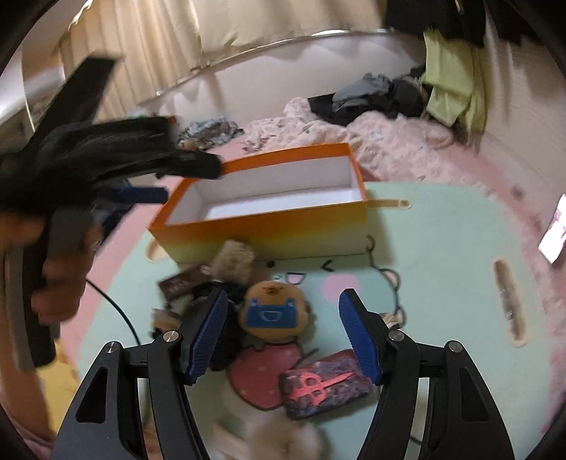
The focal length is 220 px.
<question>Does the camera see pixel [138, 231] at a greater distance than pixel [257, 410]?</question>
<answer>yes</answer>
<question>Of pixel [208, 66] and pixel [306, 250], which has the smaller depth?</question>
<answer>pixel [306, 250]</answer>
<question>Please determine how far apart pixel [257, 410] and pixel [306, 250] are. Use inches.</question>
<answer>6.1</answer>
<question>What is the distance between the camera and pixel [396, 107]? Use inches.</question>
<answer>31.7</answer>
<question>distance camera pixel [149, 331]
Use inches.</question>
<answer>7.9</answer>
<question>For this image, determine the depth of pixel [231, 65]. Use inches.</question>
<answer>42.1</answer>
<question>What's the as-the-crow-flies distance from pixel [208, 66] to pixel [396, 107]? Use inches.</question>
<answer>47.4</answer>
<question>What's the length of the vector from pixel [138, 231] to pixel [149, 331]? Use inches.</question>
<answer>30.4</answer>
